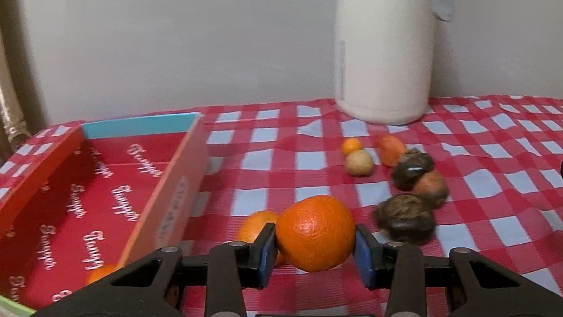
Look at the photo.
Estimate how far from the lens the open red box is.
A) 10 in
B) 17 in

A

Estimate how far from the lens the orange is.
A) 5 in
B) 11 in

A

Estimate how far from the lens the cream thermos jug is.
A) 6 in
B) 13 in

B

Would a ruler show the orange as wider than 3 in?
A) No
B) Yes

A

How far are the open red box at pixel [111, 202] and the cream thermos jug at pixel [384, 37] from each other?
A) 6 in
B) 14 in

B

